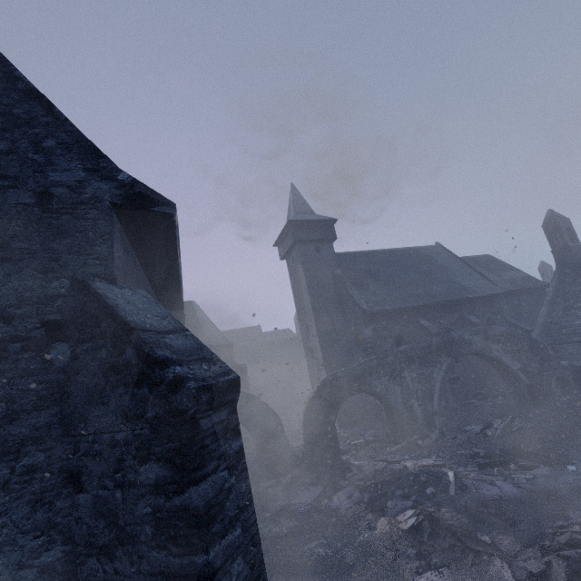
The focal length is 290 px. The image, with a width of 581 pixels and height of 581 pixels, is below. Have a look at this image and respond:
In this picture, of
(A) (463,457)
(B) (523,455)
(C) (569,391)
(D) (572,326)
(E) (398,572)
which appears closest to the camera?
(E) (398,572)

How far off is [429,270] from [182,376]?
25975 mm

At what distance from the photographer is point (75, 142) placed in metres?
3.48

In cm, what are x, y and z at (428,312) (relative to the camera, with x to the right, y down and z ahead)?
(1004, 161, 2106)

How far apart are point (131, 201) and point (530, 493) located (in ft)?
38.2

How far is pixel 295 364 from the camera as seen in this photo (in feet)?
137

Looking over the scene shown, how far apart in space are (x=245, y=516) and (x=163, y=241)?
3547 mm

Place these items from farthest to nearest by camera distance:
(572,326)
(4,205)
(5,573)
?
(572,326) > (4,205) > (5,573)

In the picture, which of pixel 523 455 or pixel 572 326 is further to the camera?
pixel 572 326

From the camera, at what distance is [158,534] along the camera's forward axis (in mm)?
2191

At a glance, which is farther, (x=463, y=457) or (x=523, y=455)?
(x=463, y=457)

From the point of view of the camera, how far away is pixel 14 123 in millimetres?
3348

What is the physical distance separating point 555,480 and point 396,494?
4.81 meters

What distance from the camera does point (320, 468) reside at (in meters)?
12.3

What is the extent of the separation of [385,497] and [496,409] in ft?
34.6

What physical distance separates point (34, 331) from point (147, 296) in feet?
3.46

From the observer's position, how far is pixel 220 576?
2039 millimetres

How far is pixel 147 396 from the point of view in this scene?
237 centimetres

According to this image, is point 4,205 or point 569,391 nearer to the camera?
point 4,205

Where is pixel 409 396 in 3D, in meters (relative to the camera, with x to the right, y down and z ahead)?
(5.88, 5.20, 14.30)

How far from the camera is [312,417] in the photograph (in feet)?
42.8

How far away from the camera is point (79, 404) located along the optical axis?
2668 millimetres

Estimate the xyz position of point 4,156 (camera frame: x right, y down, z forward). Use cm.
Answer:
(-317, -148, 321)
